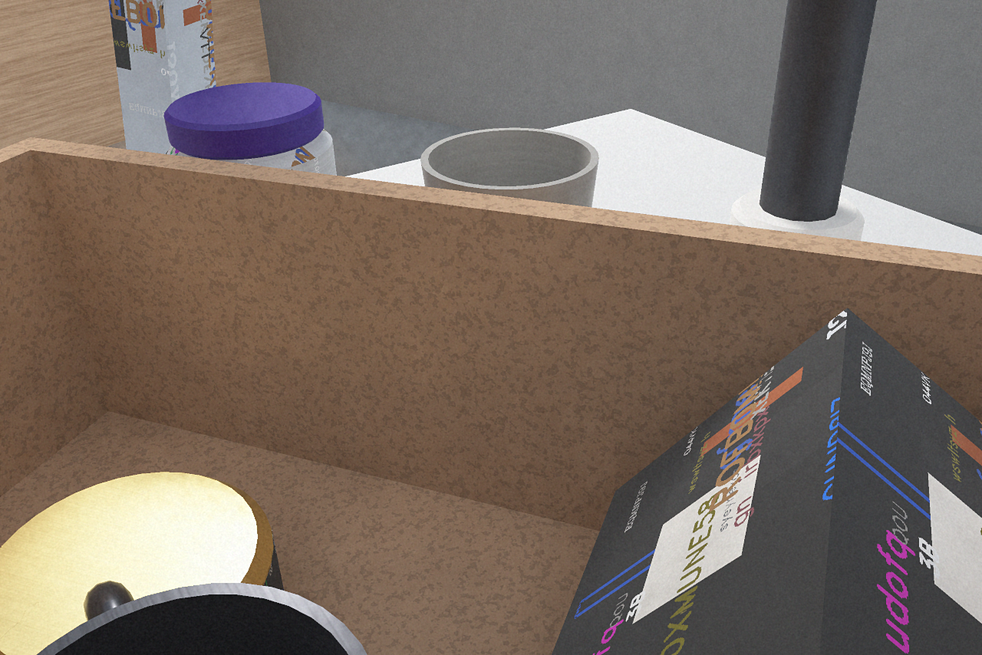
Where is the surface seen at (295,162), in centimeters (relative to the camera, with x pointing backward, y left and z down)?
(-37.5, 8.2, -6.9)

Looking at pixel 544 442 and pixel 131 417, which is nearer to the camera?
pixel 544 442

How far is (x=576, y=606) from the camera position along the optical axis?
0.228 meters

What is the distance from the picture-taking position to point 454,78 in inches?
137.74

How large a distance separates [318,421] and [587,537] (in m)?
0.110

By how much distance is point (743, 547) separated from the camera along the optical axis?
6.81 inches

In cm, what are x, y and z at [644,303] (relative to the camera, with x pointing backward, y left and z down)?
(-26.3, -4.5, -0.7)

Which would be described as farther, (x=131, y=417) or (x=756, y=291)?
(x=131, y=417)

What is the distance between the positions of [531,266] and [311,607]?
5.17 inches

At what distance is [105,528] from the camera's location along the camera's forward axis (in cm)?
27.0

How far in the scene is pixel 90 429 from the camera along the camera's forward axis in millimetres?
372

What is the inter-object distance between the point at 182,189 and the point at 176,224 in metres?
0.015

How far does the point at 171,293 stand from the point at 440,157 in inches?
4.63

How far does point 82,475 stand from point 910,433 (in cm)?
29.5

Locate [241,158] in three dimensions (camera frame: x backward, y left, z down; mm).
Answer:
(-367, 103, -70)

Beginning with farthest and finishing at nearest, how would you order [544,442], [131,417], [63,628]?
[131,417]
[544,442]
[63,628]

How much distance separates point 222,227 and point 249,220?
0.013m

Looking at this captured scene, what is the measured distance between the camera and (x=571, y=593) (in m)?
0.289

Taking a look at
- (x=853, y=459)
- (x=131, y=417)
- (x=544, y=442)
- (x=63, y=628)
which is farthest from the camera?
(x=131, y=417)

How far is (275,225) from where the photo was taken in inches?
11.77

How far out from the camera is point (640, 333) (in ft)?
0.879

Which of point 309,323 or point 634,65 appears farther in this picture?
point 634,65

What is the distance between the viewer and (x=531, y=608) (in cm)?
28.4
